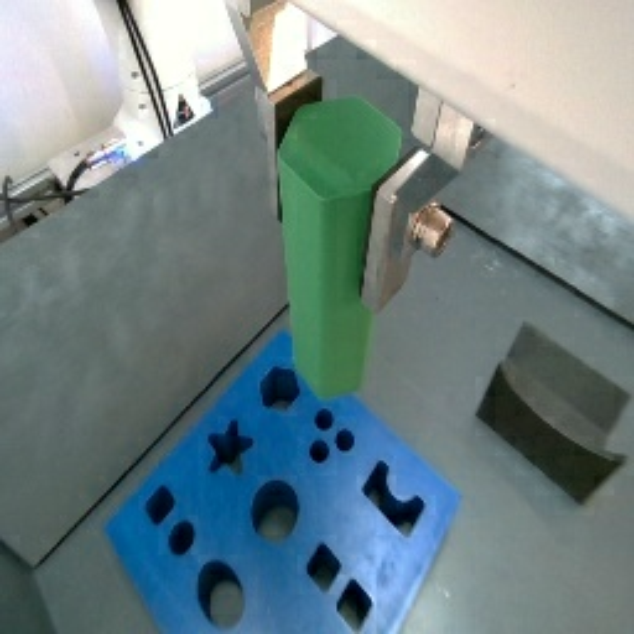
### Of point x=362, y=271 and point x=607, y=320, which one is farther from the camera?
Point x=607, y=320.

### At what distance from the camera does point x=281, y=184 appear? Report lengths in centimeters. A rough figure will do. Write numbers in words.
Thirteen centimetres.

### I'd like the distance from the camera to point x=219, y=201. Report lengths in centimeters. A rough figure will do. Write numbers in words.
Forty-eight centimetres.

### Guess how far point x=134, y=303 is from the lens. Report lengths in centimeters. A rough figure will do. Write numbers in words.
Forty-two centimetres.

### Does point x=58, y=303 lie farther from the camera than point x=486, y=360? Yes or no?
No.

